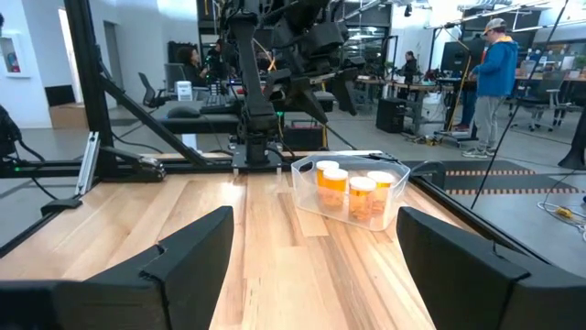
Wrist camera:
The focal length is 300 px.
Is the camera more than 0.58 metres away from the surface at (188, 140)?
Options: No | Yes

Yes

